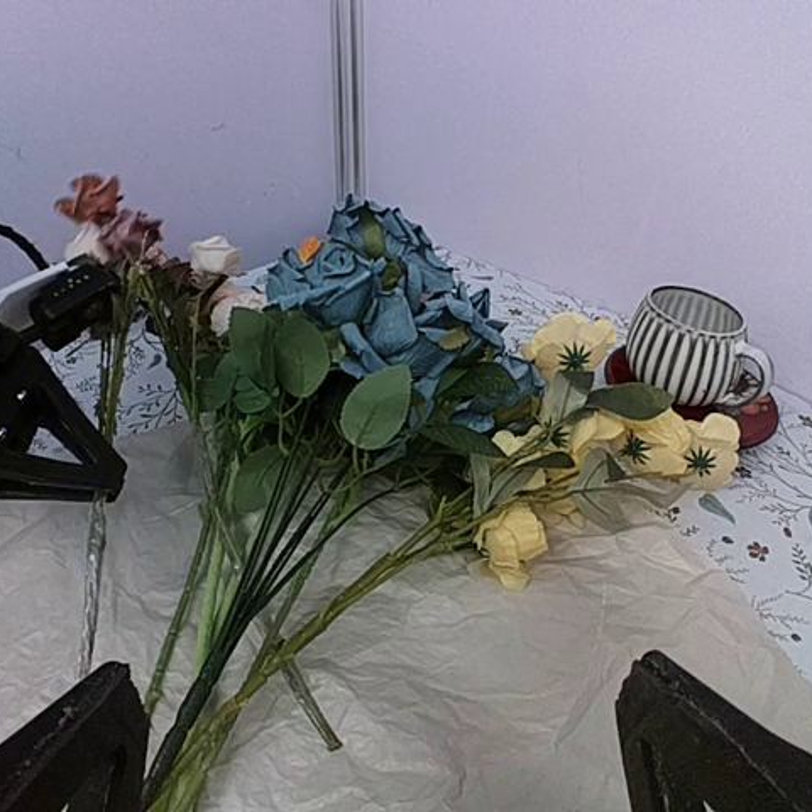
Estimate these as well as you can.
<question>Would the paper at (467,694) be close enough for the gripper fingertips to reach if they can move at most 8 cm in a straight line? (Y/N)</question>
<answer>N</answer>
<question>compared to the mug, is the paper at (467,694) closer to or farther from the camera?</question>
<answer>closer</answer>
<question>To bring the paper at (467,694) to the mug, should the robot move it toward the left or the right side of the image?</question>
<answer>right</answer>
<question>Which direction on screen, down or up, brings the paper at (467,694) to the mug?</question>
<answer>up</answer>
